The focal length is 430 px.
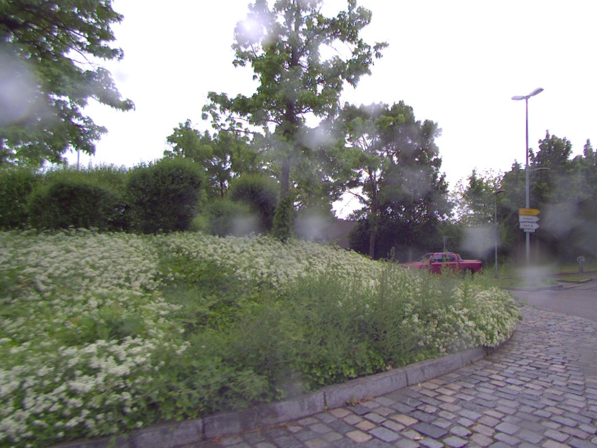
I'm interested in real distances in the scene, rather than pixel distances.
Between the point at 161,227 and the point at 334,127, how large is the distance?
466cm

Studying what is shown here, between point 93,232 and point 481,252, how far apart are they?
42.1 m

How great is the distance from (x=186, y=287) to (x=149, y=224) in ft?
19.5

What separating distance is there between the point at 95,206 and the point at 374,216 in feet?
75.5

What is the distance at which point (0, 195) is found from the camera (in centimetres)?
1083

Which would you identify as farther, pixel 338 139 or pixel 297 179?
pixel 297 179

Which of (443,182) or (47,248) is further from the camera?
(443,182)

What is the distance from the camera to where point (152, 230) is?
10530 mm

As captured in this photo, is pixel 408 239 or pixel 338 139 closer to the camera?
pixel 338 139

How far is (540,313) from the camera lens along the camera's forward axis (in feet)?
30.5

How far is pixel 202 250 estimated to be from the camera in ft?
24.5

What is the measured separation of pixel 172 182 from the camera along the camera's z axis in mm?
10199

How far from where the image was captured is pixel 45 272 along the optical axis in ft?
17.6

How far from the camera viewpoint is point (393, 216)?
34.4 m

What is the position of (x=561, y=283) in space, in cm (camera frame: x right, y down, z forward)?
(1399, 306, 2200)

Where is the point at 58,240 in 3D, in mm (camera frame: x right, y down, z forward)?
(-3474, 228, 6637)

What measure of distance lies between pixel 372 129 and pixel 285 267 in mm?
4548

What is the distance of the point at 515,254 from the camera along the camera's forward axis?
4414 centimetres

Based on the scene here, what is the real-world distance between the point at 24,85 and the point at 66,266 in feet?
7.50

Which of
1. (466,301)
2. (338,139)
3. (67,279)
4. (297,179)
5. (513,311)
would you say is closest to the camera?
(67,279)

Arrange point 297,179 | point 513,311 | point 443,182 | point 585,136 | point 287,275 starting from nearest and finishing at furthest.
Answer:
point 287,275 → point 513,311 → point 297,179 → point 443,182 → point 585,136

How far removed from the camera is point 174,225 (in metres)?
10.6

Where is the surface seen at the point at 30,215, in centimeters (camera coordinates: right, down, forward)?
(-536, -17, 924)
